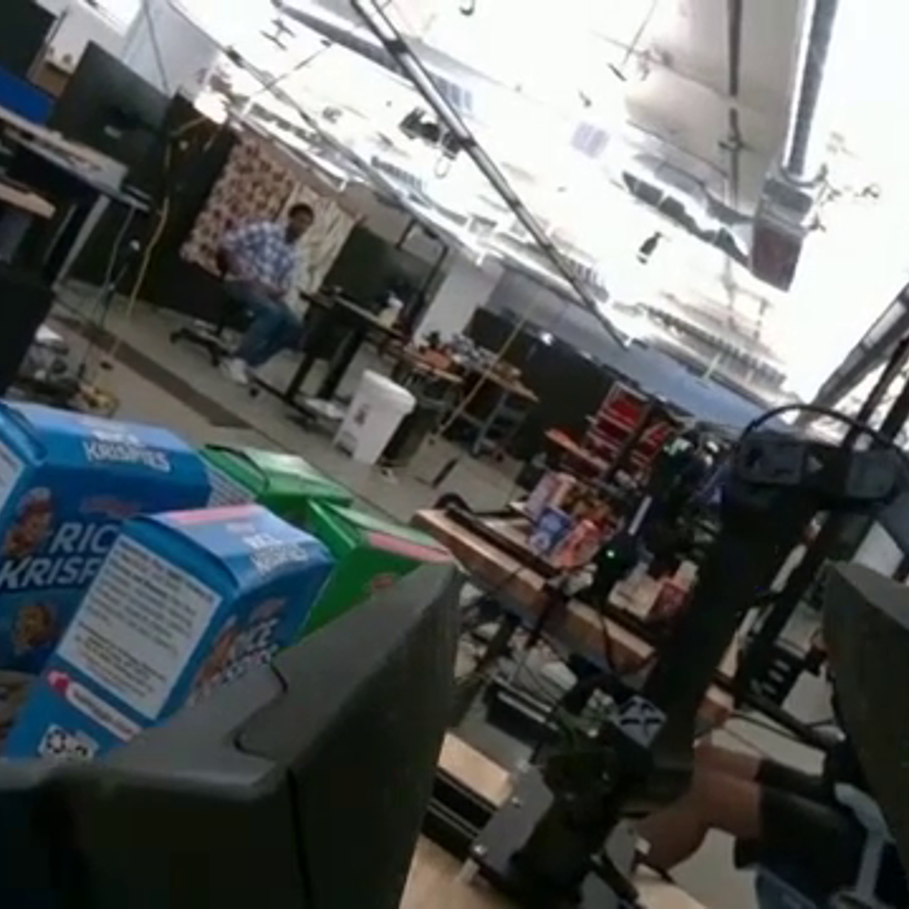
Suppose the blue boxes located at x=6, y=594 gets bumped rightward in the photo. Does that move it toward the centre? yes
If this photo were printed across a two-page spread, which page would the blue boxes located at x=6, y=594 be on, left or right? left
